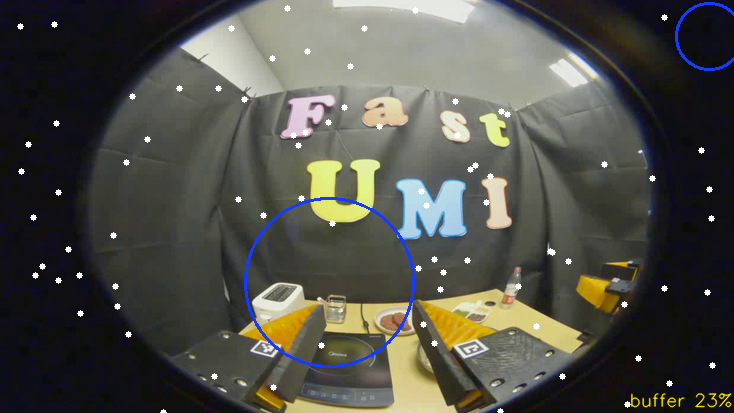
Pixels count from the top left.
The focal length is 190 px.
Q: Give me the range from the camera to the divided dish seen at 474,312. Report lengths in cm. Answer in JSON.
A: {"result_cm": 59.9}
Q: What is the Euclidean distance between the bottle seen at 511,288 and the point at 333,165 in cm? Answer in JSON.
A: {"result_cm": 106.4}
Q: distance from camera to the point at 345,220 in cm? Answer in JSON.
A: {"result_cm": 85.7}
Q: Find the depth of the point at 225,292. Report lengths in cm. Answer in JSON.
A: {"result_cm": 71.2}
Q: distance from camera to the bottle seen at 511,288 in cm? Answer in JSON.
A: {"result_cm": 57.6}
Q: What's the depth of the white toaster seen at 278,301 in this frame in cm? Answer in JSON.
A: {"result_cm": 48.1}
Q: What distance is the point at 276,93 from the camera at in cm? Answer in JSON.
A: {"result_cm": 91.2}
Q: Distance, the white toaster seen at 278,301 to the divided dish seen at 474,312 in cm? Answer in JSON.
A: {"result_cm": 77.4}
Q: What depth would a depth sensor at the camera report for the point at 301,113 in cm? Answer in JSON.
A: {"result_cm": 90.5}
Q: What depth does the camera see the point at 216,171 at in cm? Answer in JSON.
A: {"result_cm": 71.0}
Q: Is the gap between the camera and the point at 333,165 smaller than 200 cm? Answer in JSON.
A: {"result": true}
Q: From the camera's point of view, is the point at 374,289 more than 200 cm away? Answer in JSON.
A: {"result": false}
